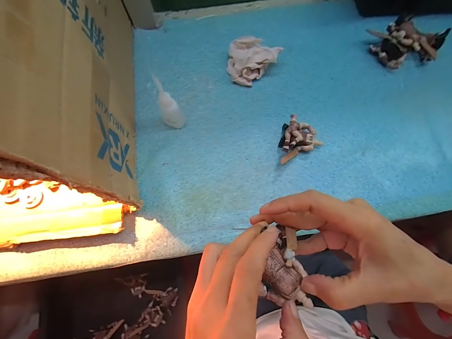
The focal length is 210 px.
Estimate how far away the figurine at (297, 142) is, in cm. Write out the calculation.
Edges: (280, 164), (322, 143)
Actual span ≈ 6.9 cm
Span in pixels = √((322 - 280)² + (164 - 143)²) = 47 px
Depth = focal length × actual span / span in pixels = 210 × 6.9 / 47 = 30.8 cm
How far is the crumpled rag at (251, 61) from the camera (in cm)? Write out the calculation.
Edges: (228, 49), (283, 49)
Actual span ≈ 8.9 cm
Span in pixels = 283 - 228 = 55 px
Depth = focal length × actual span / span in pixels = 210 × 8.9 / 55 = 34.0 cm
